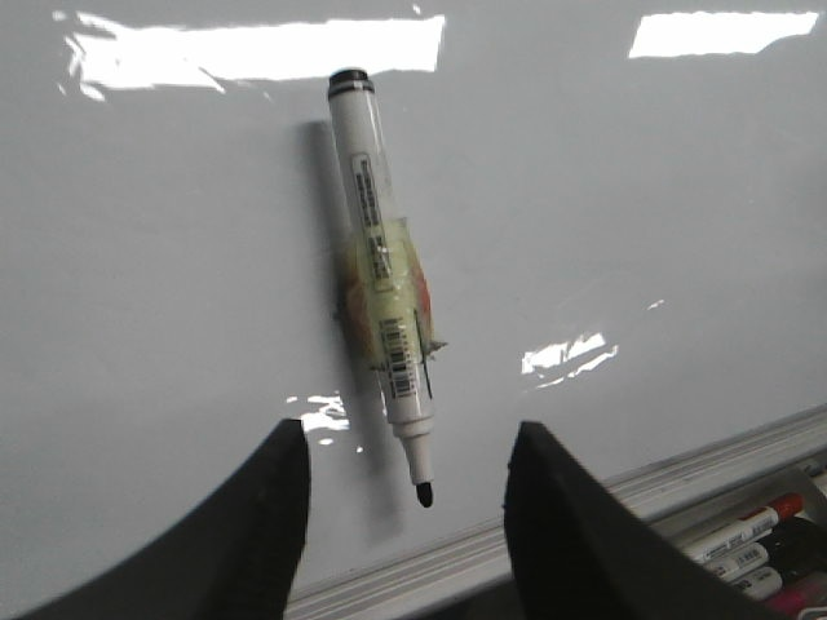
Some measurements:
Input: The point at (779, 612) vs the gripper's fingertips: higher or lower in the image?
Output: lower
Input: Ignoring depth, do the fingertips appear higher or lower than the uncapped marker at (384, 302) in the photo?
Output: lower
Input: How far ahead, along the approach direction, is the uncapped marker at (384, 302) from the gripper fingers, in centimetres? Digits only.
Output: 8.0
